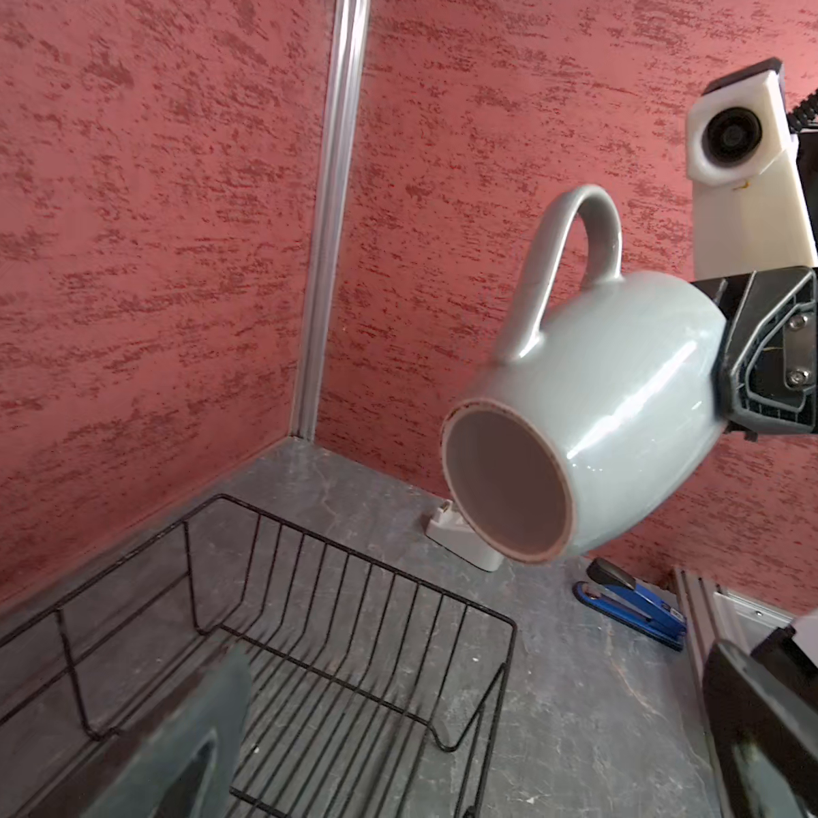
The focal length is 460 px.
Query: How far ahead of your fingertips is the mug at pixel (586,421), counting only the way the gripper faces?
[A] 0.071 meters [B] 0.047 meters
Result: [B] 0.047 meters
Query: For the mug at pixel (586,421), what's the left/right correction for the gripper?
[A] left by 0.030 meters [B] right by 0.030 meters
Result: [B] right by 0.030 meters
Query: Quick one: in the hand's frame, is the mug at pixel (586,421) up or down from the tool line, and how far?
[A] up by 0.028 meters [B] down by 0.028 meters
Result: [A] up by 0.028 meters
